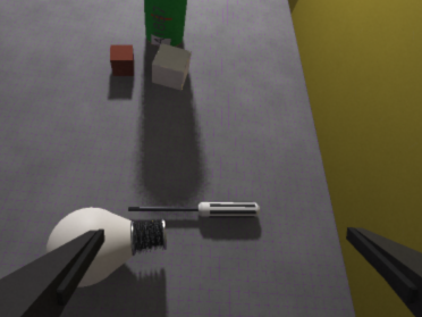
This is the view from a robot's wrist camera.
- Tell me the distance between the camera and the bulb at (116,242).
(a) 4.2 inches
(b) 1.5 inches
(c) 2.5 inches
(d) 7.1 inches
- (d)
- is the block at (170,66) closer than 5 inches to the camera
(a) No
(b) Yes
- (a)
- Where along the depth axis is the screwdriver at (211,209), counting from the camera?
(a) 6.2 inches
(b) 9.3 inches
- (b)
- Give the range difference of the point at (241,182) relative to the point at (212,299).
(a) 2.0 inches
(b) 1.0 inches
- (a)
